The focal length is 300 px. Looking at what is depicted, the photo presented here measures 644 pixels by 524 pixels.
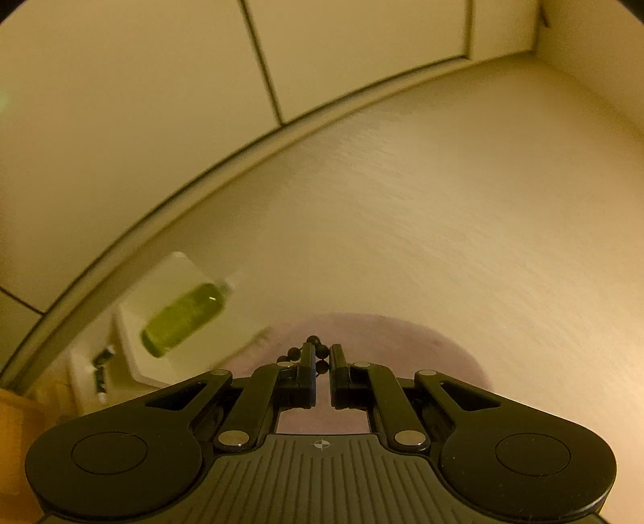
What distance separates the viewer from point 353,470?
48mm

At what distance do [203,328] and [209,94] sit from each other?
38.9 centimetres

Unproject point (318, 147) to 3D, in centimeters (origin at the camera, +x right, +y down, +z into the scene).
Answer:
(-0.1, -25.5, 54.3)

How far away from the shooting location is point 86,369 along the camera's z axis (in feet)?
1.157

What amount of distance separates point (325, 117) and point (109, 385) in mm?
630

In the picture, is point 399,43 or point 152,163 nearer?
point 152,163

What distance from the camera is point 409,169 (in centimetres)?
48.0

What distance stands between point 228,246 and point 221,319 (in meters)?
0.128

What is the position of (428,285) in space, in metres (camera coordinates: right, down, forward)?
(0.149, 0.007, 0.391)

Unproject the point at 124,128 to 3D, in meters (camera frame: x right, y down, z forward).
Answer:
(-0.314, -0.243, 0.366)

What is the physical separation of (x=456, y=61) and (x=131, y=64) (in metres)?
0.701

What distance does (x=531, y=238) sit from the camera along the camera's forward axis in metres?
0.383

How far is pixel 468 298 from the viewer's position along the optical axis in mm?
371

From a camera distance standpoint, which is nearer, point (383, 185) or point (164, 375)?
point (164, 375)

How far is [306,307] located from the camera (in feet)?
1.347

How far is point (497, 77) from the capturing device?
55.4 cm

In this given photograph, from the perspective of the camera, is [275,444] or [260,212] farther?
[260,212]

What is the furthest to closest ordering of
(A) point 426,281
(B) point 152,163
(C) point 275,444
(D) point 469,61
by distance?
1. (D) point 469,61
2. (B) point 152,163
3. (A) point 426,281
4. (C) point 275,444

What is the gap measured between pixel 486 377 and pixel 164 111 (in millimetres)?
611

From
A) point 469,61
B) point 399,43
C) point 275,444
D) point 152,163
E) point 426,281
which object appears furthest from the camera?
point 469,61

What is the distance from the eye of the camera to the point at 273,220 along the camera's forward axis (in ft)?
1.606

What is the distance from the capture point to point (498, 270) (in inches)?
14.84

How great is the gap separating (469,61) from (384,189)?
1.623 feet
